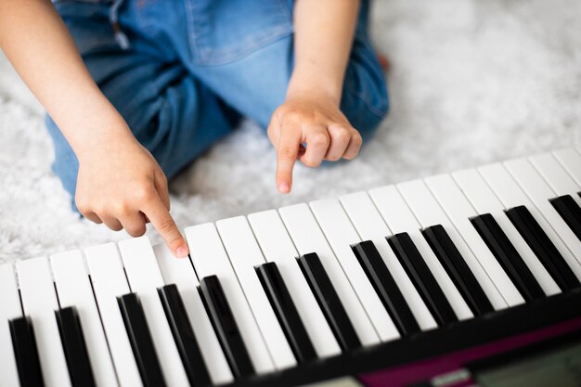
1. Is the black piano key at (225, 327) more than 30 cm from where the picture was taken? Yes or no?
yes
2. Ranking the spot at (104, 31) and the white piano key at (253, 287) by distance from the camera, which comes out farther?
spot at (104, 31)
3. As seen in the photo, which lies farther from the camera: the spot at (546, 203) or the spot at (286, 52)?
spot at (286, 52)
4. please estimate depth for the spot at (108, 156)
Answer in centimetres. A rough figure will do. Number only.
62
